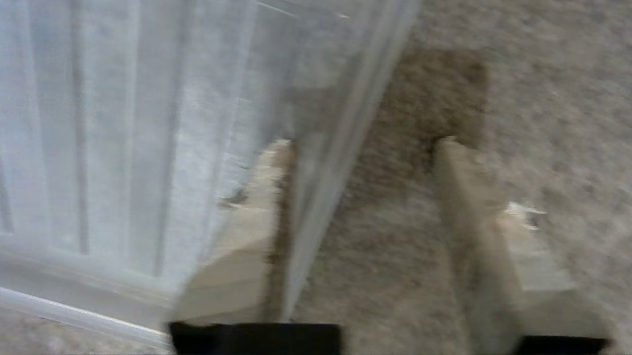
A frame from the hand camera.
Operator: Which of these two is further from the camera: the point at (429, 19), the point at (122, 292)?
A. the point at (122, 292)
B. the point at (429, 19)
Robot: A
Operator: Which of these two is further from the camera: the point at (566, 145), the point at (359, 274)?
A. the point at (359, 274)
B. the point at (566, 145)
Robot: A
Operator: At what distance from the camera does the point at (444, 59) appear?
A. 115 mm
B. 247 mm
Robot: A
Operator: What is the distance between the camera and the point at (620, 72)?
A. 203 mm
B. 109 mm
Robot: B
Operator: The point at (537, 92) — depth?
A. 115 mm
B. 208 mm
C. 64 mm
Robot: A
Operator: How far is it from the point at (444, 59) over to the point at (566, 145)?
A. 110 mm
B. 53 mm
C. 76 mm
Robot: B
